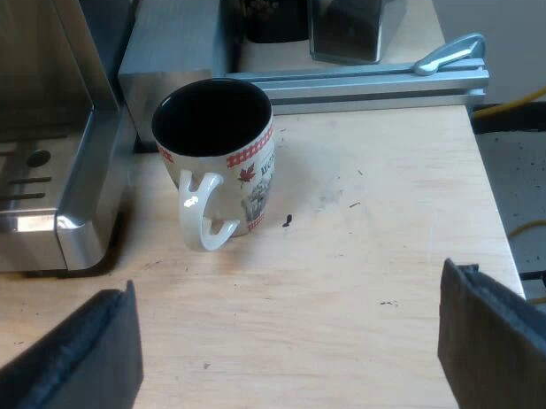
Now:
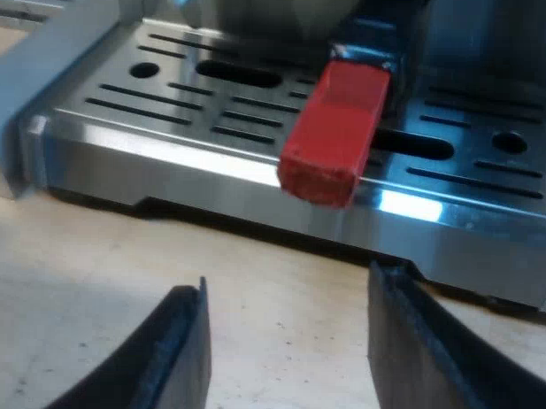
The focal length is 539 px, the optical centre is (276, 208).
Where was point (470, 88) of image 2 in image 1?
[28, 119]
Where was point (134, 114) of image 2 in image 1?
out of view
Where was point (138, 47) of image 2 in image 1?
out of view
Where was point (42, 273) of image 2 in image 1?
out of view
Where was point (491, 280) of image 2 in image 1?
[26, 261]
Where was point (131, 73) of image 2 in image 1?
out of view
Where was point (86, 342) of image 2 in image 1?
out of view
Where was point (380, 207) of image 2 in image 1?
out of view
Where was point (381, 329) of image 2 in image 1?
on the gripper
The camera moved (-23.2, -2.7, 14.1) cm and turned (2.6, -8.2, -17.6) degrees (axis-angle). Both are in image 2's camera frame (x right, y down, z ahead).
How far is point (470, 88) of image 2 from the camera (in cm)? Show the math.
Match in image 1: (28, 119)
Lens distortion: small
With the camera's turn undone = (28, 119) rotated by (-2.6, 8.2, 17.6) degrees = (149, 92)
Shift in x = 149 - 470 = -321 px
Pixels from centre = 149 - 276 = -127 px
Depth = (focal length · move right - pixels from centre · move ahead) / shift = (539 · (-23.2) - (-127) · 14.1) / (-321) = (-12504.8 - (-1790.7)) / (-321) = -10714.1 / (-321) = 33.4 cm
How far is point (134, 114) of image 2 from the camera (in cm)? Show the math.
Match in image 1: out of view, so can't triangulate
Depth ≈ 31.3 cm
